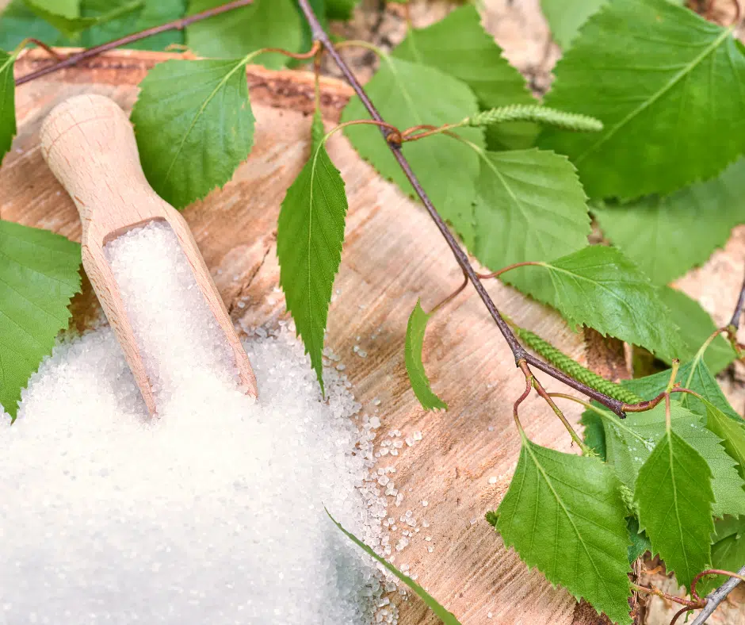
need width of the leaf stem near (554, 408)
1mm

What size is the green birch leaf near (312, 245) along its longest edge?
51mm

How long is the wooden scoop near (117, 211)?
68mm

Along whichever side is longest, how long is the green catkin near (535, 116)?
26mm

